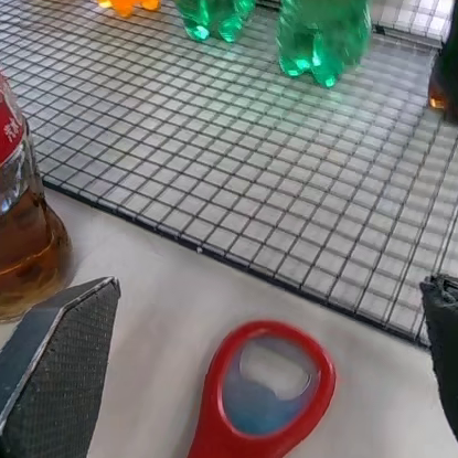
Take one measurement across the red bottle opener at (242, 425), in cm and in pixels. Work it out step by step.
Physical span: about 3.5 cm
Endpoints: (200, 412), (298, 443)
Span in the image = sqrt((298 - 200)^2 + (443 - 412)^2) = 103 px
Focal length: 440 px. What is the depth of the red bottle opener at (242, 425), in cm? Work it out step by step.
Depth = focal length * physical span / span in the image = 440 * 3.5 / 103 = 15.0 cm
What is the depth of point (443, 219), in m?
0.22
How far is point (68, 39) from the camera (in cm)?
33.3
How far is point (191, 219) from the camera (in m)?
0.21
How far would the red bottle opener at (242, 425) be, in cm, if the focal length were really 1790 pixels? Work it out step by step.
Depth = focal length * physical span / span in the image = 1790 * 3.5 / 103 = 60.8 cm
